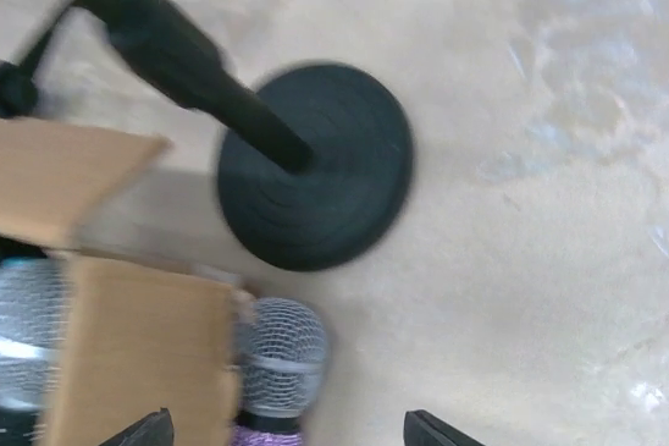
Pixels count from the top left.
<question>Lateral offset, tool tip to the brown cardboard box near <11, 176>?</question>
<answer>Around 10.5 cm left.</answer>
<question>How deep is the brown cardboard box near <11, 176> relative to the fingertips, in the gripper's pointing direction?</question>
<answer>9.5 cm more.</answer>
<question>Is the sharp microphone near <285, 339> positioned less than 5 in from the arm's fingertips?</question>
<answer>yes</answer>
